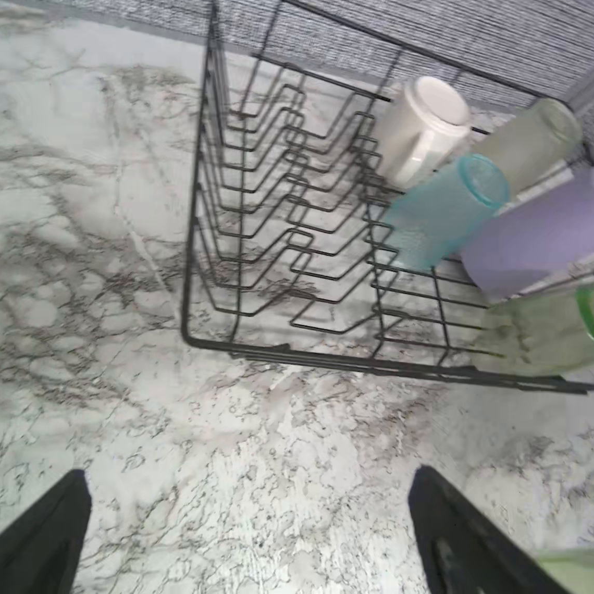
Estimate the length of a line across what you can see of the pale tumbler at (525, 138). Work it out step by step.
Physical span ≈ 6.6 cm
Edges: (512, 119), (548, 171)
Apparent span = √((548 - 512)² + (171 - 119)²) = 63 px
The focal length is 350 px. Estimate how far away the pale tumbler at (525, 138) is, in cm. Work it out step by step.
Distance = focal length · physical span / apparent span = 350 · 6.6 / 63 = 36.7 cm
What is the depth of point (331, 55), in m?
0.542
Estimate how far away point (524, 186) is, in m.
0.408
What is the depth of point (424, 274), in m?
0.406
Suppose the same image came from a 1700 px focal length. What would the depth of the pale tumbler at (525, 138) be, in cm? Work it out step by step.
Distance = focal length · physical span / apparent span = 1700 · 6.6 / 63 = 178.1 cm
